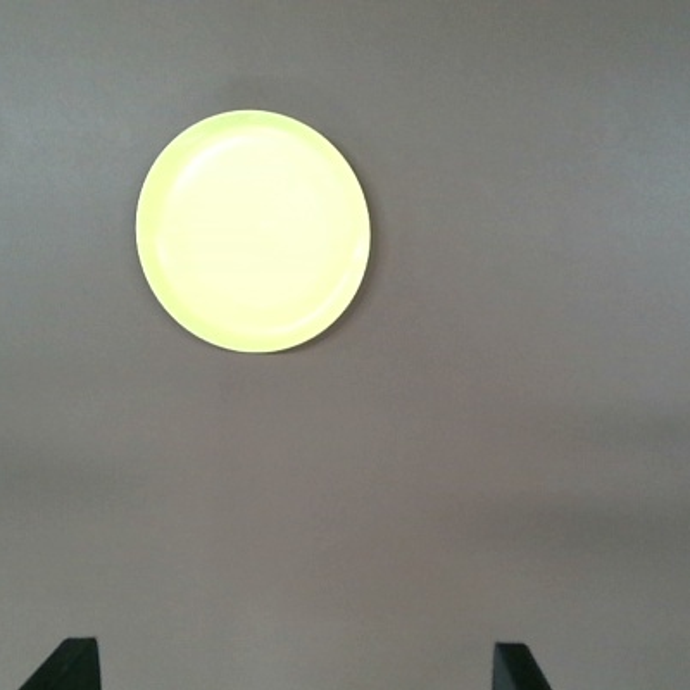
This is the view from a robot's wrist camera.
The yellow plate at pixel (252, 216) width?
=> about 18.7 cm
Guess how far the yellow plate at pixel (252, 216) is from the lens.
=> about 53.6 cm
